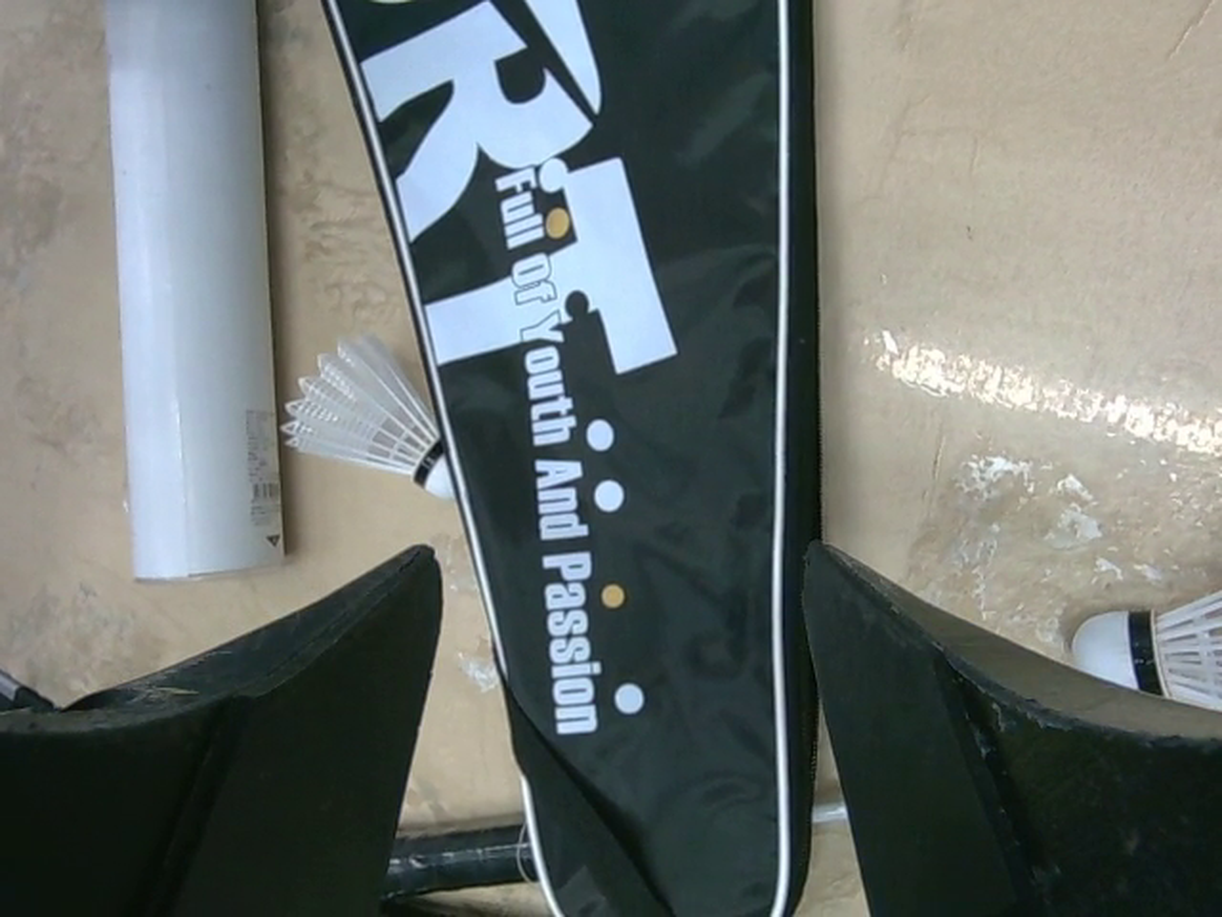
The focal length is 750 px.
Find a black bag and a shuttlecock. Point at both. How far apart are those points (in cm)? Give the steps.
Black bag: at (596, 167), depth ≈ 29.4 cm
Shuttlecock: at (358, 411), depth ≈ 31.2 cm
Difference in the image plane ≈ 13.8 cm
Depth difference = 31.2 - 29.4 = 1.8 cm
Straight-line distance = sqrt(difference in the image plane^2 + depth difference^2) = sqrt(13.8^2 + 1.8^2) = 13.9 cm
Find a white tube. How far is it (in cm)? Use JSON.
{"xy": [184, 56], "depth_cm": 33.6}
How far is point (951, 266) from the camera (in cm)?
26.1
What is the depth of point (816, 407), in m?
0.26
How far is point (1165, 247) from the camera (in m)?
0.24
